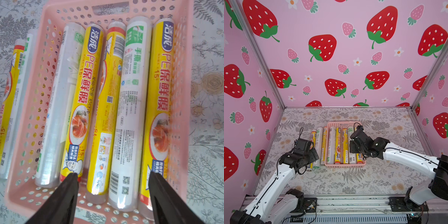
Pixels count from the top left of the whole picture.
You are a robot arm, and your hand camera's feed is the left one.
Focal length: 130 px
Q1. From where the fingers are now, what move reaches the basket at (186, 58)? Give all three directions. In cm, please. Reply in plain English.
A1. Head 9.5 centimetres to the right, 7.1 centimetres up and 11.4 centimetres forward.

